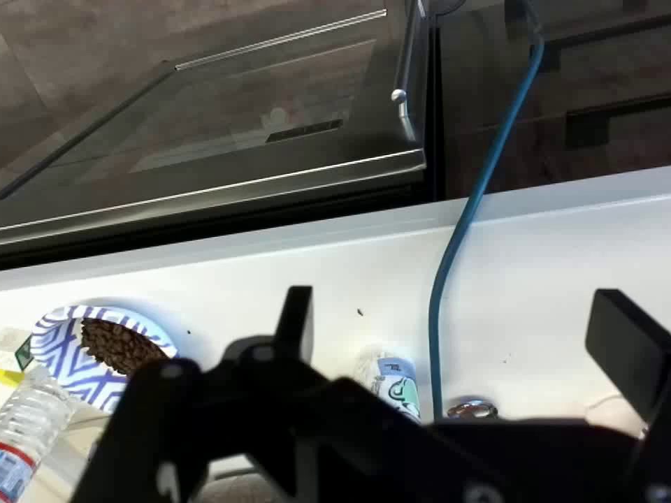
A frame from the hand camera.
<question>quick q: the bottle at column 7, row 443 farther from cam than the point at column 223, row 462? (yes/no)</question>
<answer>No</answer>
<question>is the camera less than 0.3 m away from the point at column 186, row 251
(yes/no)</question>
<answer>No</answer>
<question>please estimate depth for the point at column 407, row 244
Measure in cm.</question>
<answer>39.7 cm</answer>
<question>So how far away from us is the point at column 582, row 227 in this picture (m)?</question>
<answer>0.362 m</answer>
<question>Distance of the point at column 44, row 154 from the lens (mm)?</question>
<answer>816 mm</answer>
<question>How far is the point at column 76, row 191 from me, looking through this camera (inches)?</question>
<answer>23.0 in</answer>
